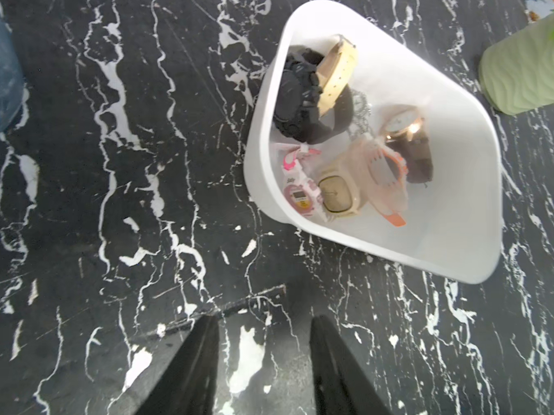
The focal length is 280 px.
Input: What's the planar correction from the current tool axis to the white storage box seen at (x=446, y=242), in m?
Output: 0.179 m right, 0.093 m down
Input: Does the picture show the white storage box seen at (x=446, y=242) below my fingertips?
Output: no
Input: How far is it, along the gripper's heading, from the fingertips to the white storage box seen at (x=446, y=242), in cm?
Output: 15.3 cm
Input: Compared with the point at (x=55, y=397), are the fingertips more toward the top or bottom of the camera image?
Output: top
